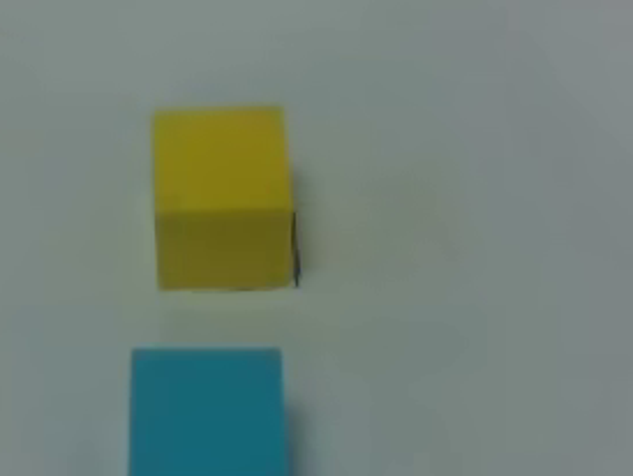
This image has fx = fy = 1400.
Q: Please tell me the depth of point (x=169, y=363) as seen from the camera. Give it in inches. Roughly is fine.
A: Its depth is about 15 in.
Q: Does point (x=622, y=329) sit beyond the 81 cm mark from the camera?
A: Nope.
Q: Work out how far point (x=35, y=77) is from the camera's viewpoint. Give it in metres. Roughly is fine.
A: Estimated at 0.49 m.
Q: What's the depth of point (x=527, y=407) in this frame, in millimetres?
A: It's roughly 423 mm from the lens.
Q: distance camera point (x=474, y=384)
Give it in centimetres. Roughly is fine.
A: Approximately 43 cm.
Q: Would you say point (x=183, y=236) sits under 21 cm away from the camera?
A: Nope.
